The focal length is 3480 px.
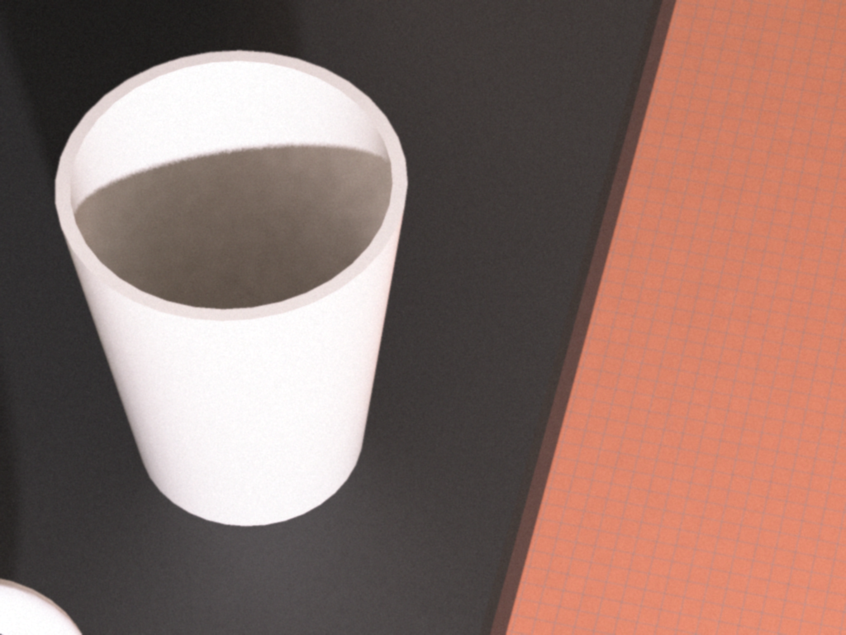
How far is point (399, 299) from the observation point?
0.806 m

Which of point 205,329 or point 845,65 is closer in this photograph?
point 205,329

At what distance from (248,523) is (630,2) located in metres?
0.180

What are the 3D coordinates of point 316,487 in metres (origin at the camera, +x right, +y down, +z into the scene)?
(-0.023, 0.037, 0.763)

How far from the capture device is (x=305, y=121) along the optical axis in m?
0.742

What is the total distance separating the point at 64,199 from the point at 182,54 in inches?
5.84

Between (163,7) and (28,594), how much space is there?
24.6cm

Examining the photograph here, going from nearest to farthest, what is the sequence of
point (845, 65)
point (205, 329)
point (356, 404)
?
point (205, 329), point (356, 404), point (845, 65)

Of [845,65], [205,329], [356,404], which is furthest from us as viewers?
[845,65]

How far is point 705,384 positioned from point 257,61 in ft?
2.960

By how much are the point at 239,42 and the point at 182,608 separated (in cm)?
16.5

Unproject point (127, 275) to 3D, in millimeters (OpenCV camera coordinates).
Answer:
(-64, -9, 756)

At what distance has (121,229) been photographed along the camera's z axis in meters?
0.747

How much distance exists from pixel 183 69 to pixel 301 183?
40mm

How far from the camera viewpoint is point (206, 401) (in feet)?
2.365

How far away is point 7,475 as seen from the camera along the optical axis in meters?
0.777

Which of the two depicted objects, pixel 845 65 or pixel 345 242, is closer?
pixel 345 242

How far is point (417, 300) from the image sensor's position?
0.806 metres

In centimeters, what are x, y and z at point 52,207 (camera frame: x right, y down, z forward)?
(-8.8, -2.6, 82.4)

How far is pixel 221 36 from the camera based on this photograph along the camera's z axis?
0.857 metres

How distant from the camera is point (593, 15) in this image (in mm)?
860

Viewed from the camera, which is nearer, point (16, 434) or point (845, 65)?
point (16, 434)

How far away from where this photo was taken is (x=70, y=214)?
2.326ft
